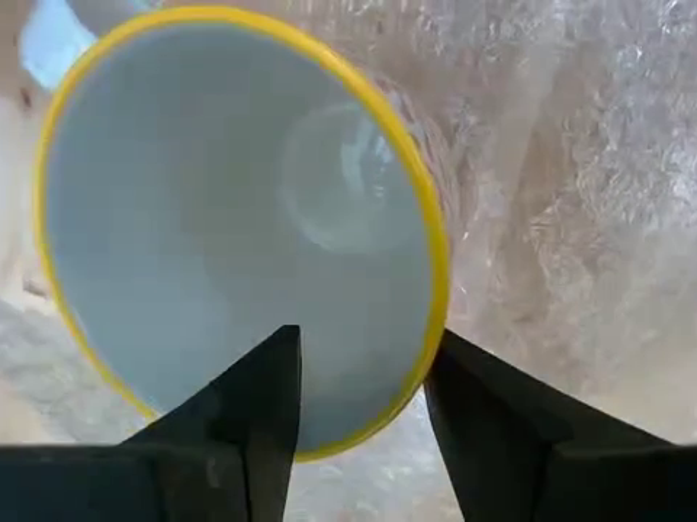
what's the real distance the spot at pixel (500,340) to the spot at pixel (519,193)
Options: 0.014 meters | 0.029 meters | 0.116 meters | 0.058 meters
0.058 meters
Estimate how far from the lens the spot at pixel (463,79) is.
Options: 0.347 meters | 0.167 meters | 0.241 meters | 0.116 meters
0.167 meters
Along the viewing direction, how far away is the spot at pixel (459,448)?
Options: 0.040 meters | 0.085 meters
0.085 meters
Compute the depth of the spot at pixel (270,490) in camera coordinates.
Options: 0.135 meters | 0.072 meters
0.072 meters
